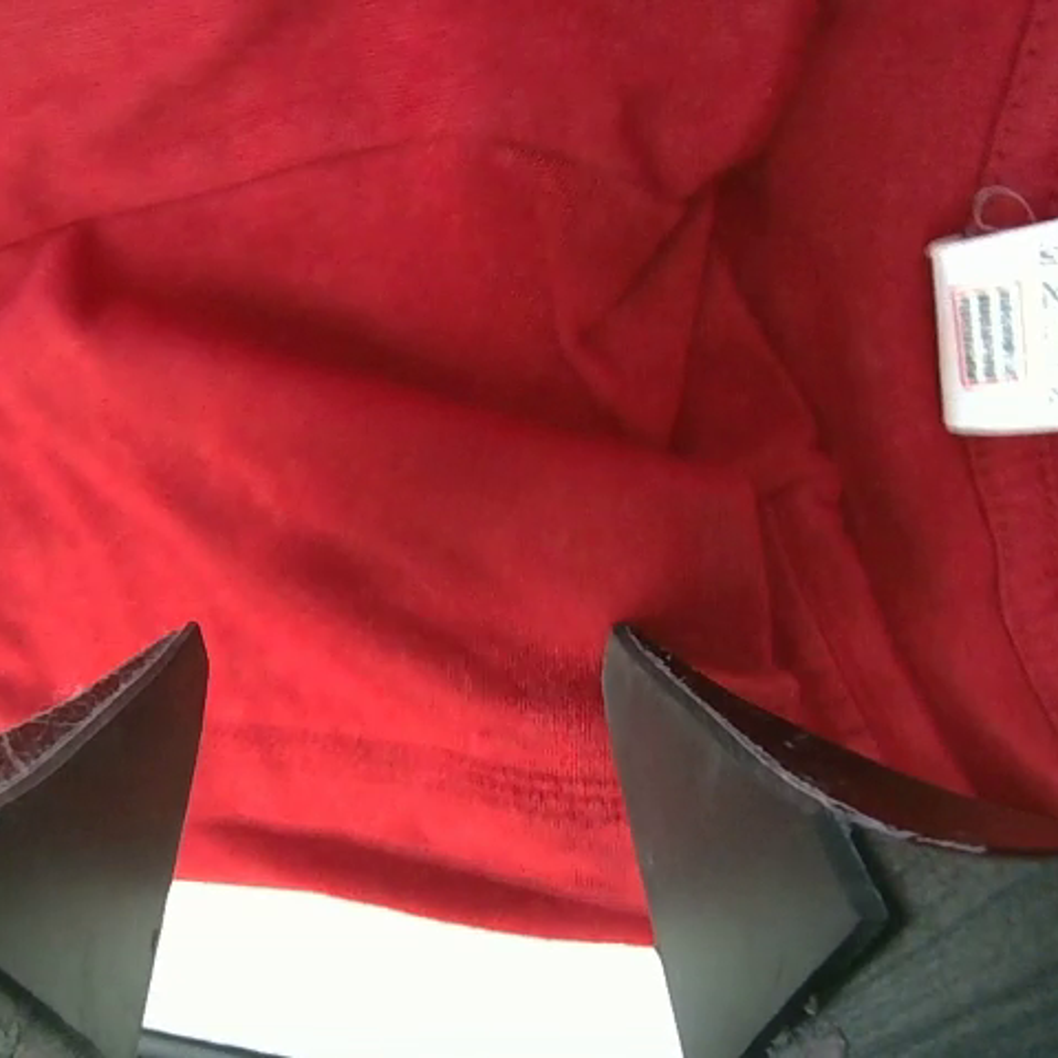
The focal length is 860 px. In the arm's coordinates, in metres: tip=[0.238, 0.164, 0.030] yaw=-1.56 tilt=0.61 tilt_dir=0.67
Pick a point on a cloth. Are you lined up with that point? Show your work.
Cloth: pixel (375, 397)
Going straight down, the gripper lands at: (427, 622)
Offset right in the image ~ -0.010 m
Offset up in the image ~ 0.041 m
Image right, in the arm's axes = (cos(yaw), sin(yaw)) = (cos(-1.56), sin(-1.56)) = (0.011, -1.000)
Image up, in the arm's axes = (-sin(yaw), cos(yaw)) = (1.000, 0.011)
Move = offset right * image right + offset up * image up = -0.010 * (0.011, -1.000) + 0.041 * (1.000, 0.011) = (0.041, 0.010) m
Goal = tip + move = (0.238, 0.164) + (0.041, 0.010) = (0.279, 0.174) m
Length of the move = sqrt(0.041**2 + 0.010**2) = 0.042 m
Lined up (within 0.02 m)? 0.042 >= 0.02, so no
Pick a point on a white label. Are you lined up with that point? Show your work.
White label: pixel (1032, 331)
Going straight down, the gripper lands at: (427, 622)
Offset right in the image ~ 0.082 m
Offset up in the image ~ 0.057 m
Image right, in the arm's axes = (cos(yaw), sin(yaw)) = (cos(-1.56), sin(-1.56)) = (0.011, -1.000)
Image up, in the arm's axes = (-sin(yaw), cos(yaw)) = (1.000, 0.011)
Move = offset right * image right + offset up * image up = 0.082 * (0.011, -1.000) + 0.057 * (1.000, 0.011) = (0.058, -0.081) m
Goal = tip + move = (0.238, 0.164) + (0.058, -0.081) = (0.296, 0.083) m
Length of the move = sqrt(0.058**2 + (-0.081)**2) = 0.100 m
Lined up (within 0.02 m)? 0.100 >= 0.02, so no
